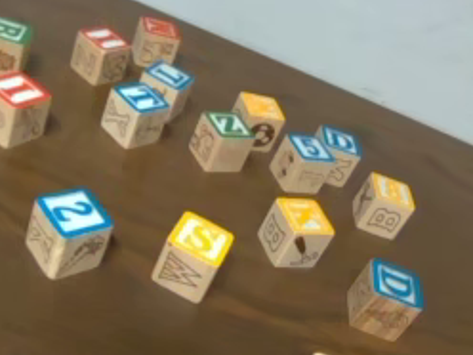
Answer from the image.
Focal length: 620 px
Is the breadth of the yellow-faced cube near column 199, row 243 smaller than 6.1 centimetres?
yes
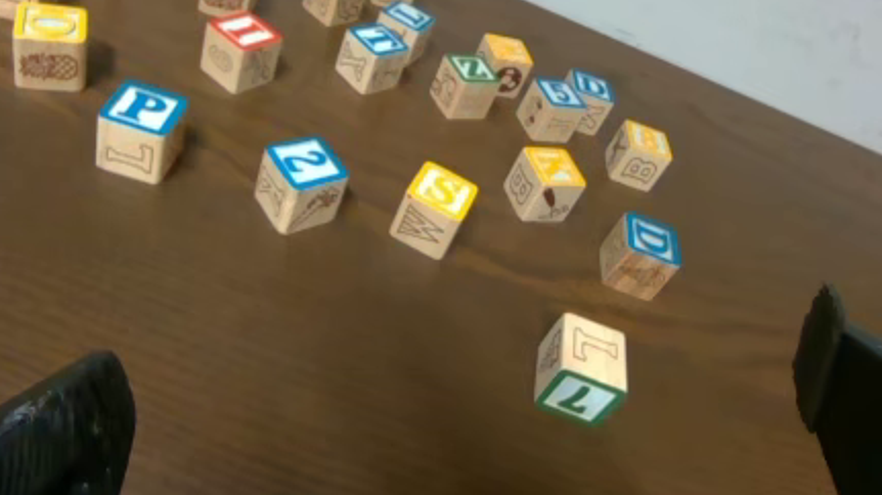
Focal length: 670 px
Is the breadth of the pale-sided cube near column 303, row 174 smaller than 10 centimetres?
yes
